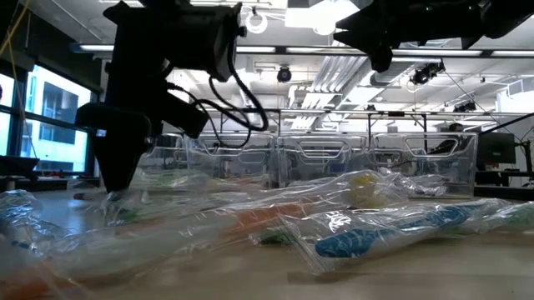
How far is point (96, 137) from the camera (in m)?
0.27
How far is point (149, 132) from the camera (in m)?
0.23
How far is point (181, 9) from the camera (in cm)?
29.4
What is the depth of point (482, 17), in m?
0.42
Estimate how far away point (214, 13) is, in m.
0.27
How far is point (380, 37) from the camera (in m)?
0.47
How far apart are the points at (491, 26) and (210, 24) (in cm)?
43.2
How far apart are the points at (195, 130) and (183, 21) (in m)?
0.11
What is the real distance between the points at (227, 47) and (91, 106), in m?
0.14
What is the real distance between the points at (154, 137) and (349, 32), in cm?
36.5
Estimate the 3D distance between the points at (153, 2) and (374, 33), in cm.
35.3
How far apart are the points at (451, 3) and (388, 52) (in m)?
0.11
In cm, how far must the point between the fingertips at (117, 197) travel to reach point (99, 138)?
7.7
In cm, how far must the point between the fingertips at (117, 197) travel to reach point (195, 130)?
11.6
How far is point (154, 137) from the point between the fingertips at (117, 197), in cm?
11.7
